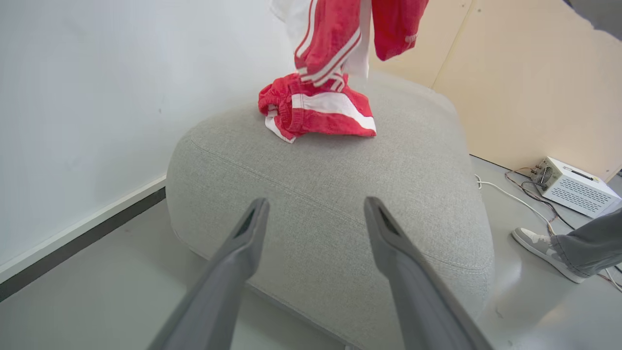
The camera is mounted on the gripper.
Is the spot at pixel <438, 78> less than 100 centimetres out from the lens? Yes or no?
No.

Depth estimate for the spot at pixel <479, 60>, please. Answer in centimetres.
Close to 126 centimetres.

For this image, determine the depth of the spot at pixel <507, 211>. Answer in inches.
Approximately 42 inches.

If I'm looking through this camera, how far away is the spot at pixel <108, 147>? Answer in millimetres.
The camera is 482 millimetres from the spot at pixel <108, 147>.

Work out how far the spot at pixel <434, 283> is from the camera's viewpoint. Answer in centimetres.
Looks like 6 centimetres.

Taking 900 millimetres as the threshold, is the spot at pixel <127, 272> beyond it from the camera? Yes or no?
No.

